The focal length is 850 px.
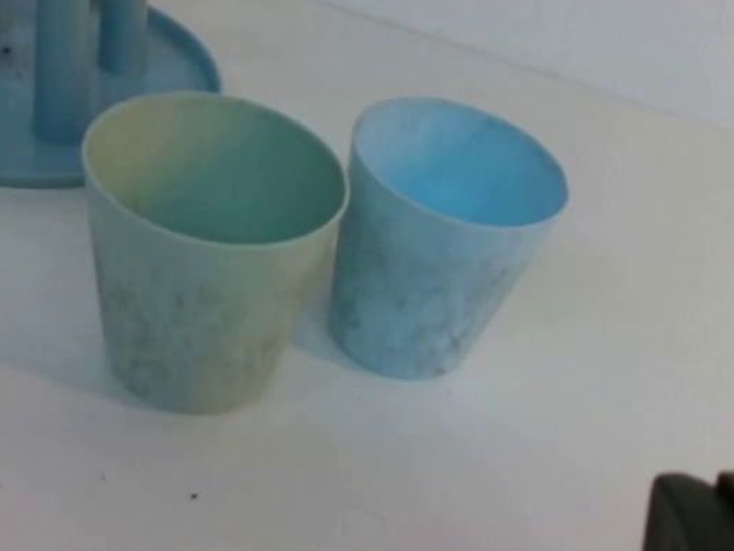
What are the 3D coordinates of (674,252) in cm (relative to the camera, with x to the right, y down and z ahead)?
(16.1, -1.2, 44.7)

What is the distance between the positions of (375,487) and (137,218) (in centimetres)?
12.1

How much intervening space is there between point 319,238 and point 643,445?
0.549 feet

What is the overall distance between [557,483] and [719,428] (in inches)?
3.55

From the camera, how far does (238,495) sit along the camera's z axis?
0.884 ft

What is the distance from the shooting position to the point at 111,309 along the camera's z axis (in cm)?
26.8

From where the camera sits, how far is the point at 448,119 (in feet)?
1.031

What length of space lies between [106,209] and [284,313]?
0.063 metres

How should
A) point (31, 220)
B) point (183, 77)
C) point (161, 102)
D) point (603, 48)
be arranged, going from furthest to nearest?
point (603, 48) → point (183, 77) → point (31, 220) → point (161, 102)

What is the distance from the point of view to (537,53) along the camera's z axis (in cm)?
57.8

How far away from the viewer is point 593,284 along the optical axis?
16.01 inches

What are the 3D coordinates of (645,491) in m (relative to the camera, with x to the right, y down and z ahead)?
(0.104, 0.081, 0.316)

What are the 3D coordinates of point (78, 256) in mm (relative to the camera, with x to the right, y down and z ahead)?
(-112, -7, 332)

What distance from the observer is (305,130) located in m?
0.284

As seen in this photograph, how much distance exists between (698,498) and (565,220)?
351 millimetres

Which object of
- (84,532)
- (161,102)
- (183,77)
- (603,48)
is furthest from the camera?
(603,48)

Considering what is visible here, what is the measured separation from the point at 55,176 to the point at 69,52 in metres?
0.053

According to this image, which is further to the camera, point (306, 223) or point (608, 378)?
point (608, 378)

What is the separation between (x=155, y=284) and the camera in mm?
246

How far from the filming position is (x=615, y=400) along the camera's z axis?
349 mm

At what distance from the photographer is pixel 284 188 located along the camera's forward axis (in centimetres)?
29.7

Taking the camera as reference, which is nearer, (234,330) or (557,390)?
(234,330)

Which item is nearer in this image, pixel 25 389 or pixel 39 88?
pixel 25 389
